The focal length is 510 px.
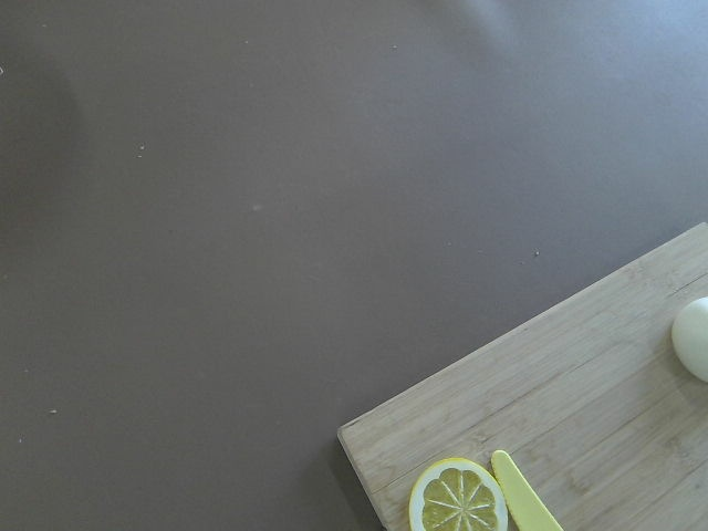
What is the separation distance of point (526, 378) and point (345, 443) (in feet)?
0.409

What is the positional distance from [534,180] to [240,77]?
24.8 cm

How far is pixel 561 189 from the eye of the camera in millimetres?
414

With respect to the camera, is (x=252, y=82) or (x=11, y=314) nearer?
(x=11, y=314)

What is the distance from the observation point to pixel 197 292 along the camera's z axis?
1.111 ft

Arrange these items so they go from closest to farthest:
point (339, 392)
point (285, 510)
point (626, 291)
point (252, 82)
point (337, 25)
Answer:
point (285, 510)
point (339, 392)
point (626, 291)
point (252, 82)
point (337, 25)

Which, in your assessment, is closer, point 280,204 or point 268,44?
point 280,204

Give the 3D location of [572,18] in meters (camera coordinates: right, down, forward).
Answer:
(0.208, -0.240, 0.491)

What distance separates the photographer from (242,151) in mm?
382

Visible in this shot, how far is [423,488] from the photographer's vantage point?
29.5cm

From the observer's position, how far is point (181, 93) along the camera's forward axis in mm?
393

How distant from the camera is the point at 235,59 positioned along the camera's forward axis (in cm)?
41.2

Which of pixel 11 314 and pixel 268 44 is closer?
pixel 11 314

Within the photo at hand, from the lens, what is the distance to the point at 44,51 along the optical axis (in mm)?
388

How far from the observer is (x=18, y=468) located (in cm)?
28.6

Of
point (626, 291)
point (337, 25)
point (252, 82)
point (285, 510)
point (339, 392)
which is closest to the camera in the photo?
point (285, 510)

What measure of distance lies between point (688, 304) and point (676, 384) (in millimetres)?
57

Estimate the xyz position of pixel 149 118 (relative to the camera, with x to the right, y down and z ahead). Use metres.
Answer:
(-0.151, -0.111, 0.380)

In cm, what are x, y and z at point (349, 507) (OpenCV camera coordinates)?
(-0.3, 14.2, 30.5)

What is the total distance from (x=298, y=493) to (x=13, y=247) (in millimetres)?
239

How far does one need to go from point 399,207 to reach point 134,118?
206 millimetres

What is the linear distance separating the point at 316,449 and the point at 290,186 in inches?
7.24

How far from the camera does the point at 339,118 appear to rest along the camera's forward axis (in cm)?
40.6
